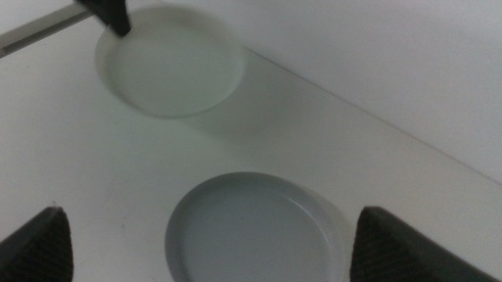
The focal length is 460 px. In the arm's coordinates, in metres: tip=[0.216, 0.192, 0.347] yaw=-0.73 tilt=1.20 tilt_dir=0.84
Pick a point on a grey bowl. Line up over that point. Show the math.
Grey bowl: at (256, 236)
Where the gripper would land: below the picture
Gap right in the picture: about 0.066 m
Gap up in the picture: about 0.226 m
Picture right, in the arm's axes = (cos(yaw), sin(yaw)) = (cos(-0.73), sin(-0.73)) = (0.745, -0.667)
Picture up, in the arm's axes = (-sin(yaw), cos(yaw)) = (0.667, 0.745)
Move = gap right * picture right + gap up * picture up = 0.066 * (0.745, -0.667) + 0.226 * (0.667, 0.745) = (0.200, 0.124) m
Goal = tip + move = (0.216, 0.192) + (0.200, 0.124) = (0.416, 0.316) m
Length of the move = sqrt(0.200^2 + 0.124^2) = 0.235 m
Lined up before the move (within 0.02 m)? 0.235 >= 0.02, so no
